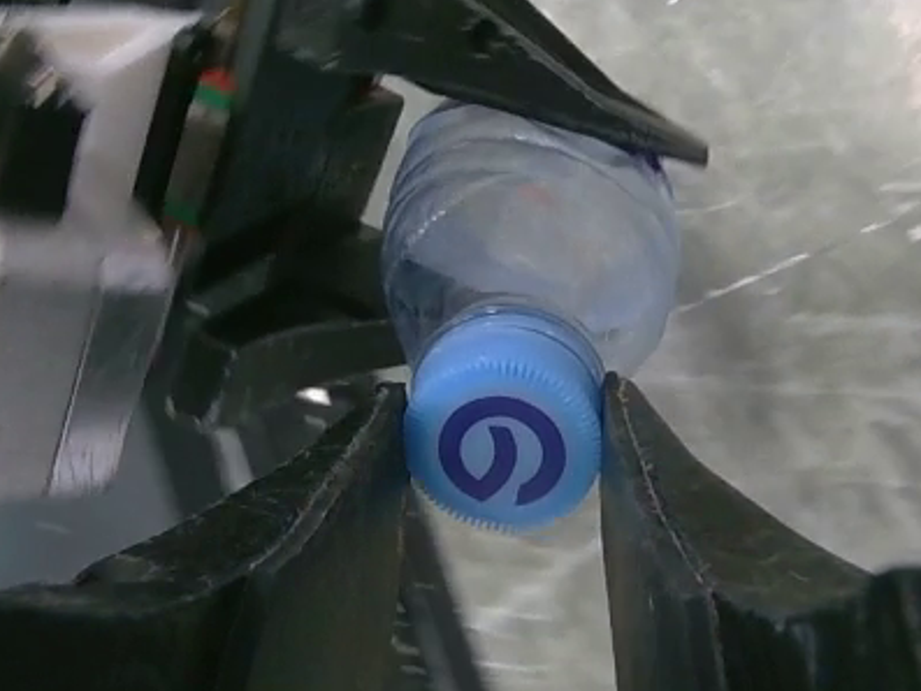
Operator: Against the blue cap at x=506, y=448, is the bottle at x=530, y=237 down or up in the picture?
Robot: Up
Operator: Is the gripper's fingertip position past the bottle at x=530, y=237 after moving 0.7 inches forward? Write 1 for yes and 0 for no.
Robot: 0
